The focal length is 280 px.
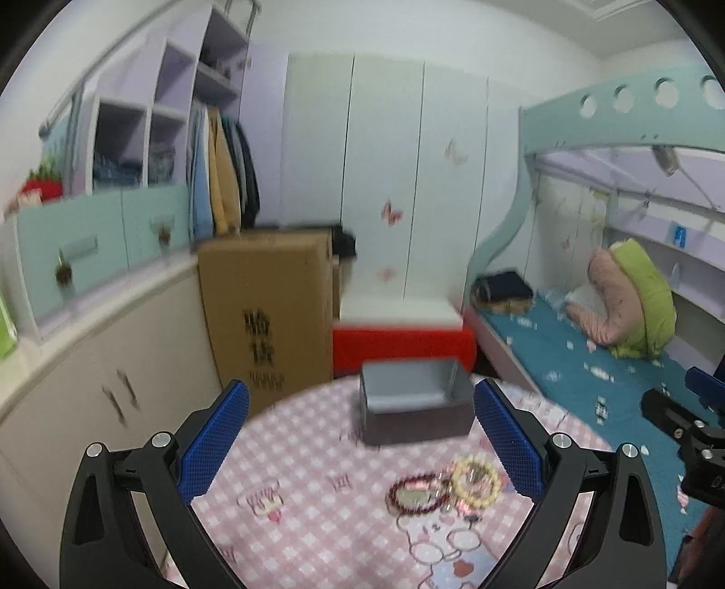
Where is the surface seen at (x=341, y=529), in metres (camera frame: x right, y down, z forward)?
(-0.023, 0.226, 0.212)

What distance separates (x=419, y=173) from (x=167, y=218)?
1271 mm

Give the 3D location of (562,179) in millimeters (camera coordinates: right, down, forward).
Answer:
(1315, -827, 1383)

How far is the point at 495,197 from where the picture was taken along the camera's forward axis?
1470mm

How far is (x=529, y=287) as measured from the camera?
1.406m

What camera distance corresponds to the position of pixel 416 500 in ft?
0.809

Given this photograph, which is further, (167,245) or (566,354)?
(566,354)

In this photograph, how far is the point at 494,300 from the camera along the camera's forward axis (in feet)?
4.624

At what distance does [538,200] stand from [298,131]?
1513 millimetres

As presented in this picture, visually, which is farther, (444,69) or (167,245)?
(444,69)

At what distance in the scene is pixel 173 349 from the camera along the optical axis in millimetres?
750

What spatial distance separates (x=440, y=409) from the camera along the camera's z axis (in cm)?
30.3

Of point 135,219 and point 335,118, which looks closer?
point 135,219

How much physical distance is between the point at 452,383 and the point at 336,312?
1.013 metres

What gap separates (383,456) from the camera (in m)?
0.307

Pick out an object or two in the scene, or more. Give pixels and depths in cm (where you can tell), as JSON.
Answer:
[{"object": "open grey box", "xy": [415, 400]}, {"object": "tall cardboard box", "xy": [268, 308], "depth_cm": 91.6}, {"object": "dark red bead bracelet", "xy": [415, 494]}, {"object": "red-based white step", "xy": [401, 338], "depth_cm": 138.8}, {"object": "pale yellow bead bracelet", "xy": [476, 480]}]

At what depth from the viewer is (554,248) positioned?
1.565 meters

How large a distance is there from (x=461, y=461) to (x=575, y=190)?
1.981m
